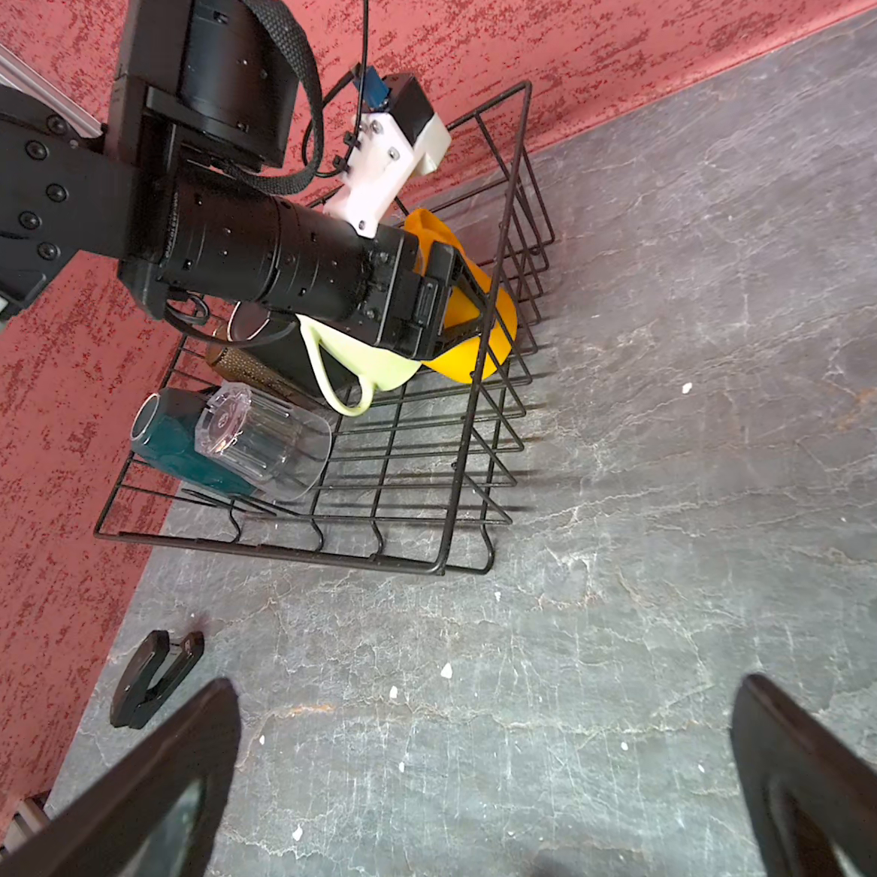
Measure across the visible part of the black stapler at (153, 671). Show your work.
Physical span: about 9.9 cm
Opposite edges: (112, 724), (178, 641)
Apparent span = sqrt((178 - 112)^2 + (724 - 641)^2) = 106 px
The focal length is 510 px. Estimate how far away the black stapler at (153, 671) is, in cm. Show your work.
Distance = focal length * physical span / apparent span = 510 * 9.9 / 106 = 47.6 cm
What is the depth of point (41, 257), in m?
0.198
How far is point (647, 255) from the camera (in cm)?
39.7
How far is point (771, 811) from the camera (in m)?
0.084
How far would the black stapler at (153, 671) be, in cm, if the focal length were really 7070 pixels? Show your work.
Distance = focal length * physical span / apparent span = 7070 * 9.9 / 106 = 660.3 cm
